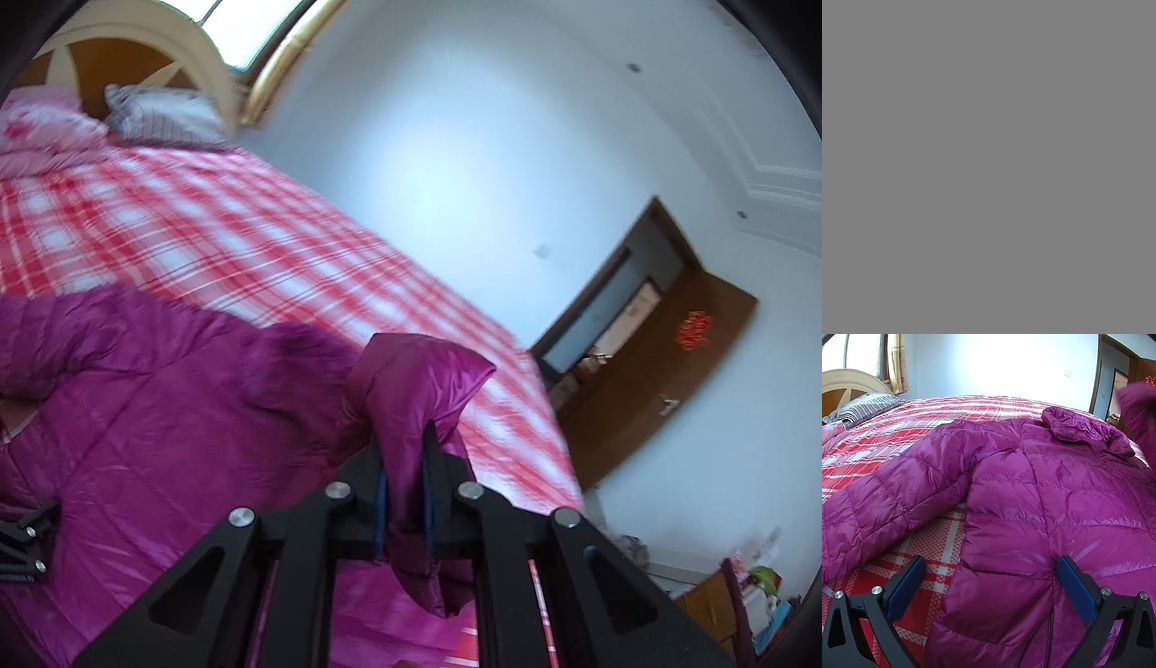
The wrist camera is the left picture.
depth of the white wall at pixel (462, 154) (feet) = 6
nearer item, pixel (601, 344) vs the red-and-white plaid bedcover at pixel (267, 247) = red-and-white plaid bedcover at pixel (267, 247)
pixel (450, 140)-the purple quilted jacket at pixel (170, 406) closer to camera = purple quilted jacket at pixel (170, 406)
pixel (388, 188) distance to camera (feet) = 6
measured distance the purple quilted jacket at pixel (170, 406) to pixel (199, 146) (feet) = 4
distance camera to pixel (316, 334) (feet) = 1
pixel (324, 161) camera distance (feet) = 6
